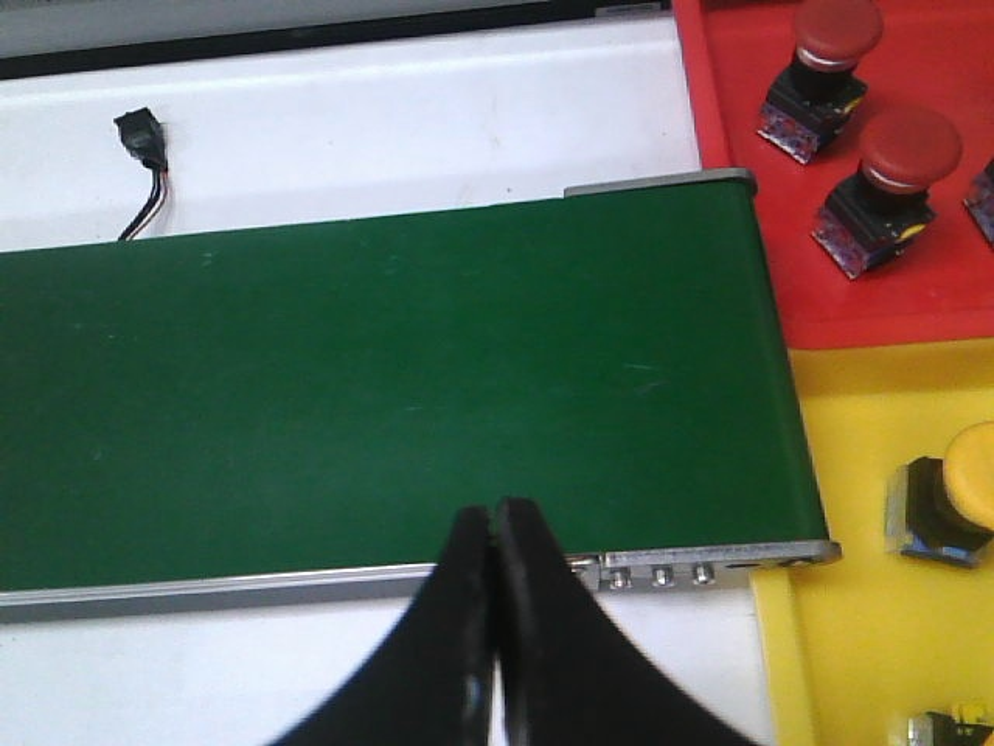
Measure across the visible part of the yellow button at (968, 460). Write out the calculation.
Real size ≈ 3.0 cm
Opposite edges: (968, 428), (968, 519)
Apparent size = 519 - 428 = 91 px
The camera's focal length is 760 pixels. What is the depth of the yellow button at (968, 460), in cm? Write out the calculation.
Depth = focal length * real size / apparent size = 760 * 3.0 / 91 = 25.1 cm
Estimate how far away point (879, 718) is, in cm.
29.3
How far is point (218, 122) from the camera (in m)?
0.458
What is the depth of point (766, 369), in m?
0.287
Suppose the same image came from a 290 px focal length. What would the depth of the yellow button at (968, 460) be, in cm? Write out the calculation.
Depth = focal length * real size / apparent size = 290 * 3.0 / 91 = 9.6 cm
